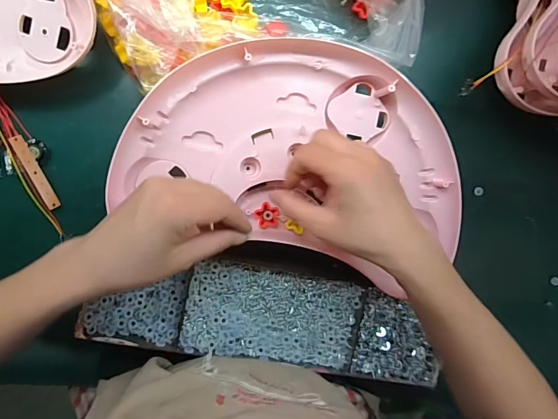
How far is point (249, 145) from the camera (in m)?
0.355
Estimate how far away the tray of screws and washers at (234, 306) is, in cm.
40.8
